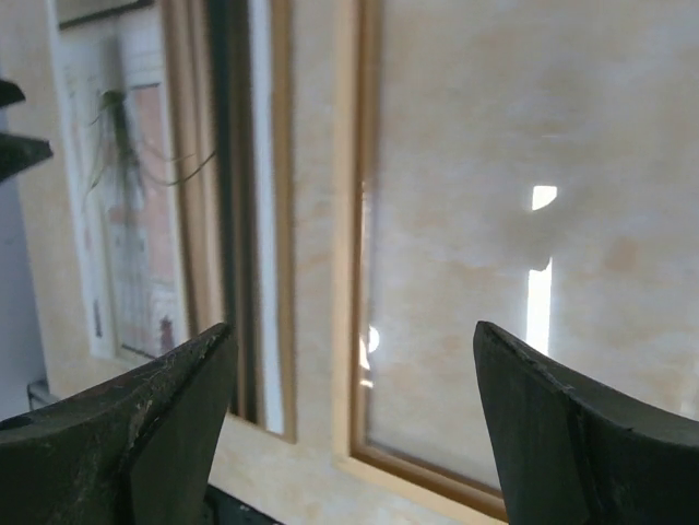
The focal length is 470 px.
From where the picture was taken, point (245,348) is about 412 mm away.
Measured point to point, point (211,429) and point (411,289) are 198 mm apart.
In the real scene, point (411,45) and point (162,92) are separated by 241 mm, point to point.
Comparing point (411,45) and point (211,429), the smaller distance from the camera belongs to point (211,429).
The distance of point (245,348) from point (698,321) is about 326 mm.
